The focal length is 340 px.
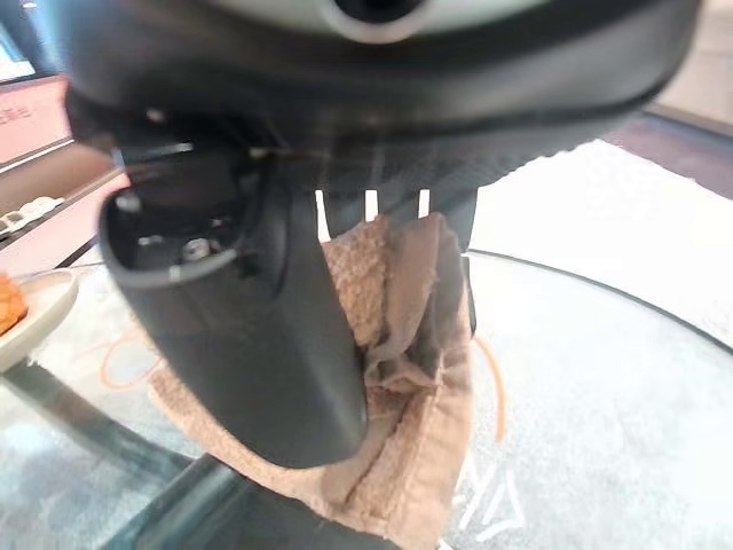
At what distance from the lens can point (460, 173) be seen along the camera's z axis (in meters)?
0.064

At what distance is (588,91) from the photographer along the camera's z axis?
0.148ft

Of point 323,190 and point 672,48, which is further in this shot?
point 323,190

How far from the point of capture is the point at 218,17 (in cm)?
3.8

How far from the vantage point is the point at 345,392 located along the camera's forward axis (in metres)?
0.072

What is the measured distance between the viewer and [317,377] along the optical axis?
6.5 centimetres

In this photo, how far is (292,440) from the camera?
72 mm

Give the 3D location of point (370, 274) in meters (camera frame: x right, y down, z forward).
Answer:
(0.002, -0.003, 0.096)

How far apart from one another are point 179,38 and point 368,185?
0.034 m

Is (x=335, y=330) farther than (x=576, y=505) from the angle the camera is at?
No

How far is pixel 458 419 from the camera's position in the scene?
10.1cm

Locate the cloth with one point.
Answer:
[401,344]

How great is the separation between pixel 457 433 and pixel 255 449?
5.8 cm

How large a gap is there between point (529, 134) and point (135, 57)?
5.3 cm

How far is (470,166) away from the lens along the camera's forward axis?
0.199 feet

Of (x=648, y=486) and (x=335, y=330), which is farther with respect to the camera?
(x=648, y=486)

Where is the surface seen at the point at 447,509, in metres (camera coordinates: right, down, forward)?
(0.025, 0.065, 0.101)

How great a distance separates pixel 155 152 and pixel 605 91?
0.063 metres
